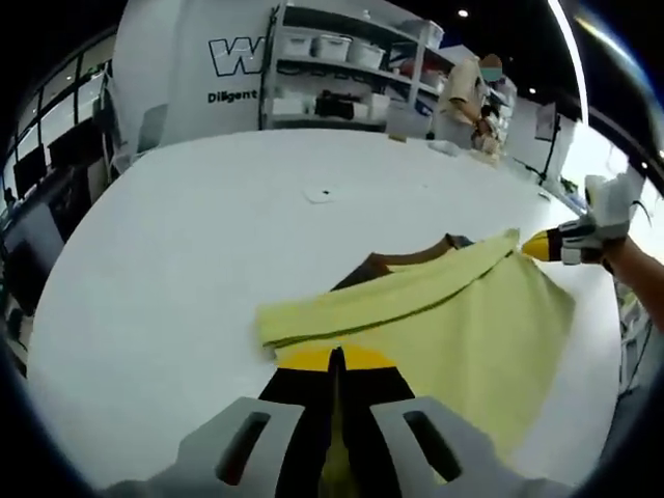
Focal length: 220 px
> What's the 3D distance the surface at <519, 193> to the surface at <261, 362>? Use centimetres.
94.1 centimetres.
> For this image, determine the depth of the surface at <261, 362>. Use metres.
0.123 metres.
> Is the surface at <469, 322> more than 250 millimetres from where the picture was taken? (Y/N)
N.
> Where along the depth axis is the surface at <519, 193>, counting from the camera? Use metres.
0.611 metres.
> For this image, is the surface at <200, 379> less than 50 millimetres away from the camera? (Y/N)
N.
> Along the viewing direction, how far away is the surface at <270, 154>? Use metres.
0.466 metres.
